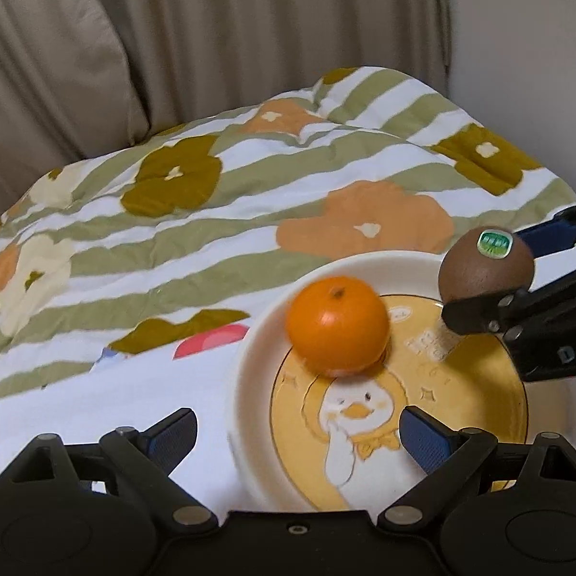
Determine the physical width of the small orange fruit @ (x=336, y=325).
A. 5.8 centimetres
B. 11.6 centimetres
A
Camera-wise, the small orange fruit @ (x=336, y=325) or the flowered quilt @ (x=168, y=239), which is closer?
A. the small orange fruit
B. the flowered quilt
A
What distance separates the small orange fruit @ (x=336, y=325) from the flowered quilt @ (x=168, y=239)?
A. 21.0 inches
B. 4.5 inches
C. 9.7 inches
A
